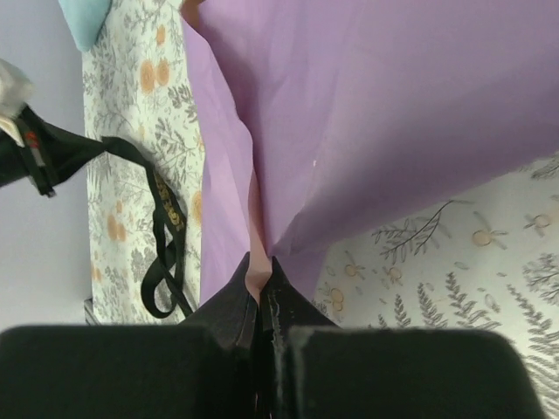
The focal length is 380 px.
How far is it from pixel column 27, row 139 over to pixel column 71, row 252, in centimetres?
41 centimetres
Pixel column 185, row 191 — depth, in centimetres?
41 centimetres
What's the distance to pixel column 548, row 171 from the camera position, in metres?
0.17 metres
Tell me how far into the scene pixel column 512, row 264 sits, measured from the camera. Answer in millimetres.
187 millimetres
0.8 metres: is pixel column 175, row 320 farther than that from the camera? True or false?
false
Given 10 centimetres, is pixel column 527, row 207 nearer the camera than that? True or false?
false
